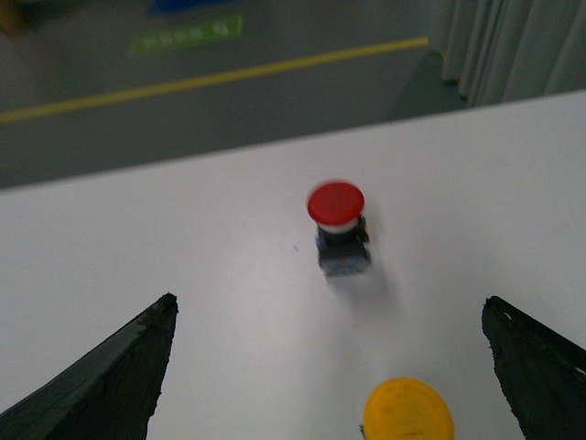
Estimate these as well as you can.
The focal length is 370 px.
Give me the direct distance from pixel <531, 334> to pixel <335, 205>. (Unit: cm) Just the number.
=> 23.9
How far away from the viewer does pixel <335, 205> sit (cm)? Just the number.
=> 31.7
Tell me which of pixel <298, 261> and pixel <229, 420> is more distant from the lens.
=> pixel <298, 261>
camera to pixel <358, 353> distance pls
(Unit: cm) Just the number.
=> 32.2
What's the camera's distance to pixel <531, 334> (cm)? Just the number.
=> 8.2
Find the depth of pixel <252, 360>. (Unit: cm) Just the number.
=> 34.3
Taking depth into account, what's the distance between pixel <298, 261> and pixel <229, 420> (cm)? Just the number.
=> 16.6
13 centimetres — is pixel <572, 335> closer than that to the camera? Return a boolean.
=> False
